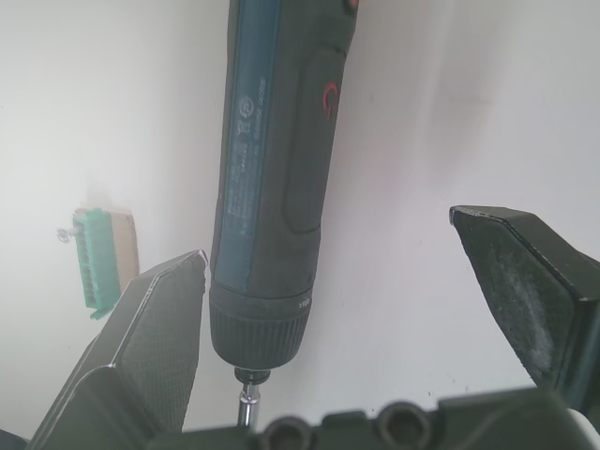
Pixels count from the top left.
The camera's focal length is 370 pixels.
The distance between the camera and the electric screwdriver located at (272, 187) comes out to 11.1 cm.
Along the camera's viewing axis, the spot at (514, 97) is 12.2 cm out.
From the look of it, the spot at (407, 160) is 13.4 cm from the camera.
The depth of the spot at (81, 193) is 16.6 cm.
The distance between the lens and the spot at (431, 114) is 12.8 cm.
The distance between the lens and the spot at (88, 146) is 15.9 cm.
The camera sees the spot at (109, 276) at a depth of 16.6 cm.
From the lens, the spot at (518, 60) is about 11.9 cm away.
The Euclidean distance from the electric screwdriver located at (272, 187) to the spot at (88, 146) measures 10.0 cm.
